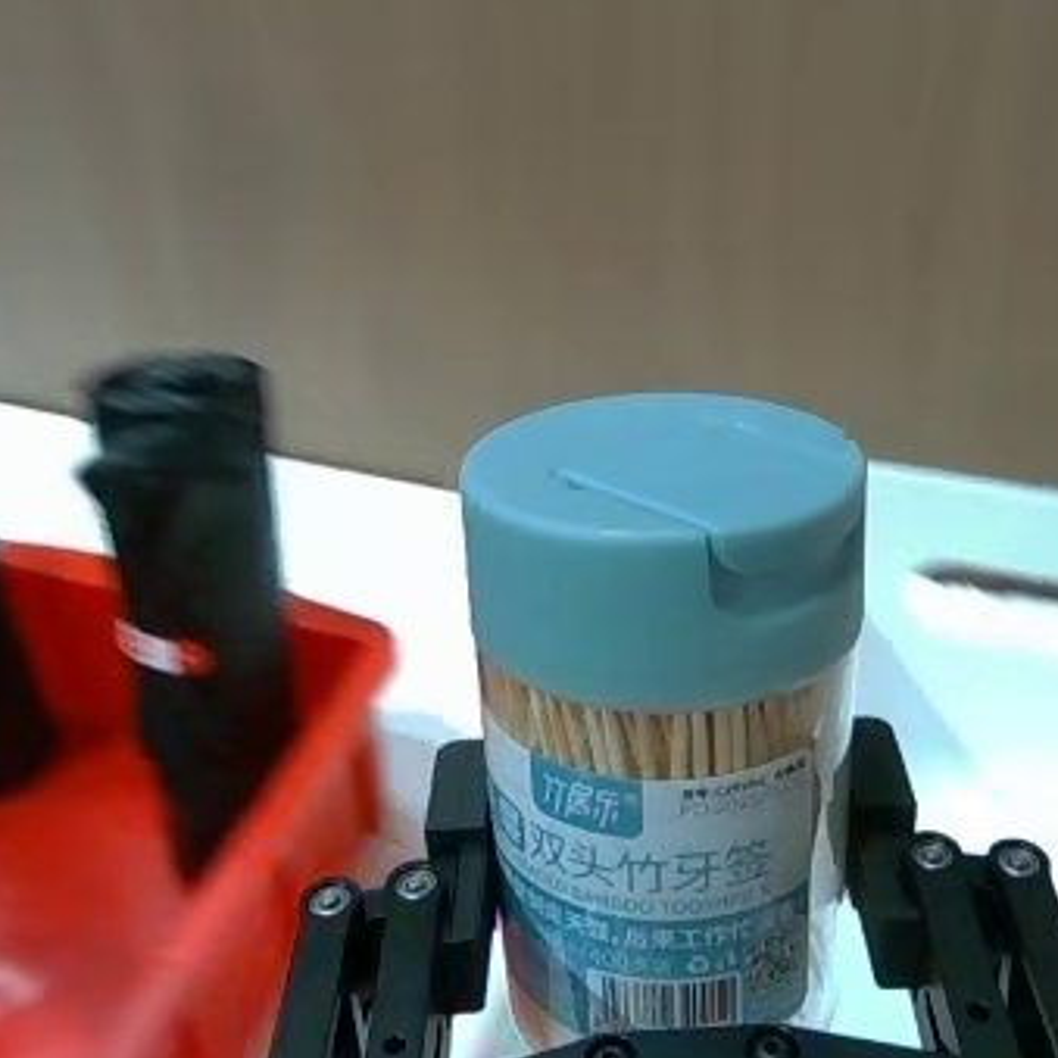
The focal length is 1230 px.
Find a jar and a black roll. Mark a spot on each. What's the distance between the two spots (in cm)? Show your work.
Jar: at (666, 544), depth ≈ 11.8 cm
Black roll: at (176, 475), depth ≈ 31.0 cm
Gap across the image ≈ 12.0 cm
Depth gap = 31.0 − 11.8 = 19.2 cm
Straight-line distance = √(gap across the image² + depth gap²) = √(12.0² + 19.2²) = 22.6 cm
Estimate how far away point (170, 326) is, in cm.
55.8
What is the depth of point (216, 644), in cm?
33.5
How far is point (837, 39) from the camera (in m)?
0.40
